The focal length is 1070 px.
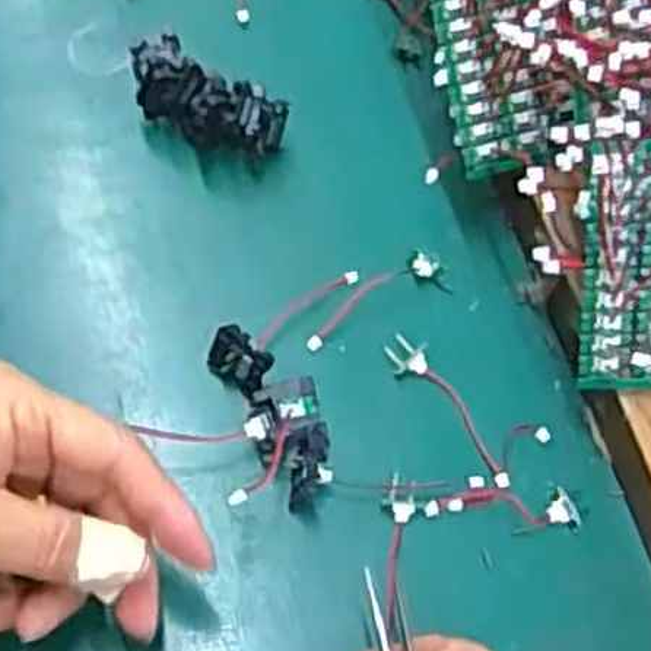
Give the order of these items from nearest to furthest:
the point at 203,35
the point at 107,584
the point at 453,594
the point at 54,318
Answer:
the point at 107,584 < the point at 453,594 < the point at 54,318 < the point at 203,35

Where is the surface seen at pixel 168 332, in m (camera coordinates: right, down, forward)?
(-0.059, 0.003, 0.402)

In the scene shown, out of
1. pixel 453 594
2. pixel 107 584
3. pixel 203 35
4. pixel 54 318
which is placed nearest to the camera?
pixel 107 584

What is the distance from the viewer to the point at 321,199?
0.432m

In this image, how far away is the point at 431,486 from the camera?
0.372 meters

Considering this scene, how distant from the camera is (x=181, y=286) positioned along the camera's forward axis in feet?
1.348

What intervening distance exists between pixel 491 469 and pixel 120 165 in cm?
19.0

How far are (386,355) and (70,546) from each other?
0.149m

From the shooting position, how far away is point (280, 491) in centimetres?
37.5

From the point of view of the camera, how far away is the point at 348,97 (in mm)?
459

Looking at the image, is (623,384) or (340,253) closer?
(623,384)

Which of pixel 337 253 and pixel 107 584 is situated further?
pixel 337 253

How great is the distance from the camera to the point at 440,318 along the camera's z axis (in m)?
0.409

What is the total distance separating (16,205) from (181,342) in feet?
0.291

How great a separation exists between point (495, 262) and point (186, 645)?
18.8cm

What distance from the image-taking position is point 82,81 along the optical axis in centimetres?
45.6

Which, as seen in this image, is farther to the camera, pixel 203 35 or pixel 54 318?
pixel 203 35

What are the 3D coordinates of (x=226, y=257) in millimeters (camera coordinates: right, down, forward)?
(-38, -26, 417)

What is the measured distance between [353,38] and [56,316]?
17.9cm

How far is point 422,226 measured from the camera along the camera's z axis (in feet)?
1.396

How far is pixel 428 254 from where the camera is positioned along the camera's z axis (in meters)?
0.419

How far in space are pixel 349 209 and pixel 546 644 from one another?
181mm

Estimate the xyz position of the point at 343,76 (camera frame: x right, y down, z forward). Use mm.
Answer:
(7, -104, 464)
